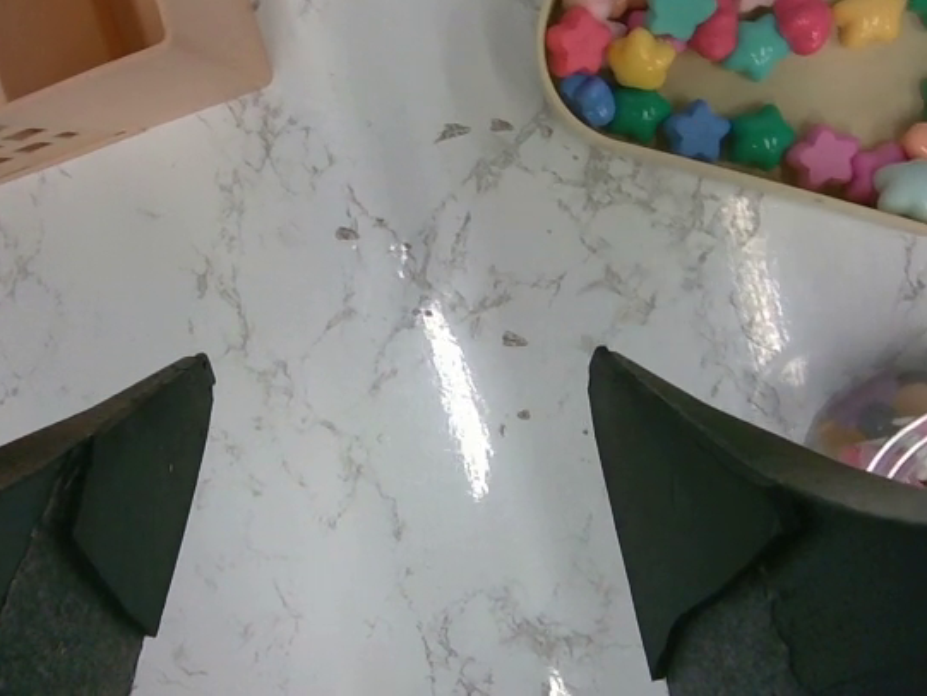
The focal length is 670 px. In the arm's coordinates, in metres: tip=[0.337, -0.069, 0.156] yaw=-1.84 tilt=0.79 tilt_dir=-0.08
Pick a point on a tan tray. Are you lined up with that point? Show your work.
Tan tray: pixel (859, 91)
Going straight down, the gripper lands at: (464, 294)
Error right in the picture ≈ 0.147 m
Error up in the picture ≈ 0.079 m
Picture right, in the arm's axes = (cos(yaw), sin(yaw)) = (cos(-1.84), sin(-1.84)) = (-0.266, -0.964)
Picture up, in the arm's axes = (-sin(yaw), cos(yaw)) = (0.964, -0.266)
Move = error right × picture right + error up × picture up = 0.147 × (-0.266, -0.964) + 0.079 × (0.964, -0.266) = (0.037, -0.163) m
Target = tip + move = (0.337, -0.069) + (0.037, -0.163) = (0.374, -0.232) m
Distance to move = √(0.037² + (-0.163)²) = 0.167 m
Lined up (within 0.02 m)? 0.167 ≥ 0.02, so no
